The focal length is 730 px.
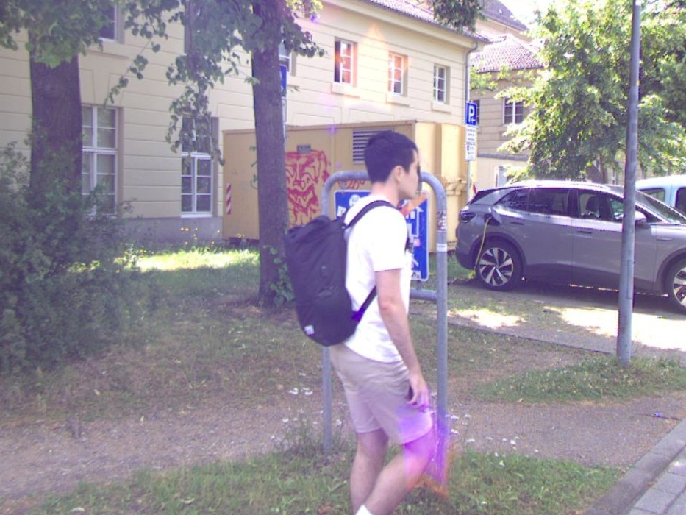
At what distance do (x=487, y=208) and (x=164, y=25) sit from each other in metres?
6.18

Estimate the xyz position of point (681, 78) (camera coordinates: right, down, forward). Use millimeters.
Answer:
(9029, -4595, 19178)

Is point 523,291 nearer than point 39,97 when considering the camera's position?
Yes

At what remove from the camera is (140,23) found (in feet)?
20.5

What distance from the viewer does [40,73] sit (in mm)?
14218

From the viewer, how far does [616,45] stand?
17072 mm

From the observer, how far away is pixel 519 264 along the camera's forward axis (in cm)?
1071

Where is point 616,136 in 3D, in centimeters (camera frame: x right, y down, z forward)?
(592, -253, 1568)

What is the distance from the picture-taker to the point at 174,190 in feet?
65.3

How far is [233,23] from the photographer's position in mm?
5625

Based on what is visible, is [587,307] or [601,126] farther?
[601,126]

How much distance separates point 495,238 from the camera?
1126 centimetres

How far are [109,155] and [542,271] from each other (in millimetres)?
12537

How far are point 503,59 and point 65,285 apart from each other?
38.9 meters

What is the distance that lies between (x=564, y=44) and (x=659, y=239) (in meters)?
7.92

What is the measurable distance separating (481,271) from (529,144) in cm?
666

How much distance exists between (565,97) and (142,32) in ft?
36.3

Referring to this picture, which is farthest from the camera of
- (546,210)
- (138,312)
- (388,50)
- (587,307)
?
(388,50)

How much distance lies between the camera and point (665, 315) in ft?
29.6

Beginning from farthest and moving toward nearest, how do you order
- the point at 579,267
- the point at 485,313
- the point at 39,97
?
the point at 39,97 → the point at 579,267 → the point at 485,313

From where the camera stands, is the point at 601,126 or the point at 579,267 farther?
the point at 601,126

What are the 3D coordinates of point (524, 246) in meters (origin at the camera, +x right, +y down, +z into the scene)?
(2.61, -0.17, 10.54)

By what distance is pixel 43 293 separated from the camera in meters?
5.28
